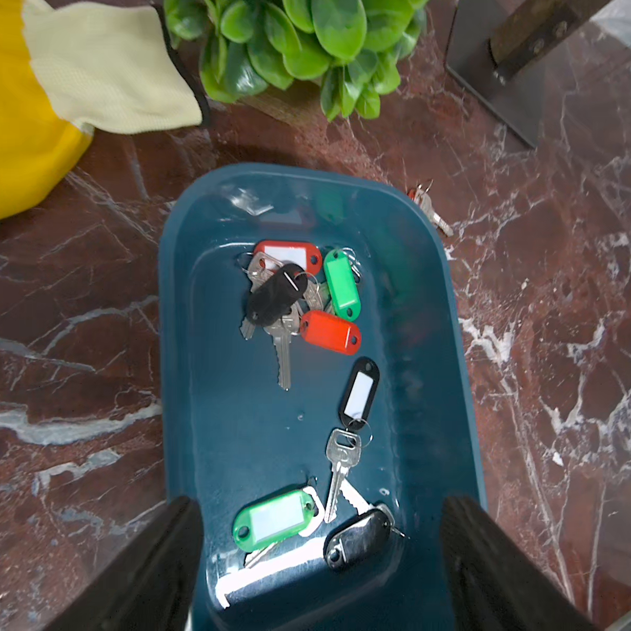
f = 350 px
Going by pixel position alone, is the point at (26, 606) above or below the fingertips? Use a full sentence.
In the image, the point at (26, 606) is below the fingertips.

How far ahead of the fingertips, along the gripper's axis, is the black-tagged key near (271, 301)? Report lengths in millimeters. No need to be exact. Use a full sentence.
The fingertips would come level with the black-tagged key near (271, 301) after a forward move of 143 millimeters.

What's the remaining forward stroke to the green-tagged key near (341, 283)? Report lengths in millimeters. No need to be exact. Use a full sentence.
Moving straight along its axis, the tool tip reaches the level of the green-tagged key near (341, 283) after 170 millimeters.

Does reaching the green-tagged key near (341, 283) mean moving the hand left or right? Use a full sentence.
To grasp the green-tagged key near (341, 283), the jaws have to slide right.

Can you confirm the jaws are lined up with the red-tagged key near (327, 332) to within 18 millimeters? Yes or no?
No.

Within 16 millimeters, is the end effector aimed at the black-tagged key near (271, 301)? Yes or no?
No.

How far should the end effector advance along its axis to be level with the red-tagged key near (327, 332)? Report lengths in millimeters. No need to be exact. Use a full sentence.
Moving straight along its axis, the tool tip reaches the level of the red-tagged key near (327, 332) after 147 millimeters.

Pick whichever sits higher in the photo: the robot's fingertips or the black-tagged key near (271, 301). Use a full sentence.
In the photo, the black-tagged key near (271, 301) appears higher than the robot's fingertips.

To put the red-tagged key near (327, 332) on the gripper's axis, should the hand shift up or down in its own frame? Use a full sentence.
In gripper coordinates, the vertical direction toward the red-tagged key near (327, 332) is down.

